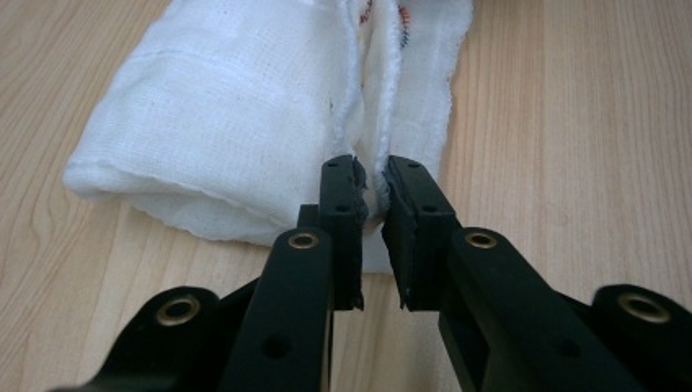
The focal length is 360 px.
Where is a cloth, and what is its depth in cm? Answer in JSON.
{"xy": [263, 85], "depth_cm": 12.9}
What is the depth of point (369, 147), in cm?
10.6
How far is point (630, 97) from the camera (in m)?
0.14
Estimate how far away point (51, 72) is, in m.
0.18
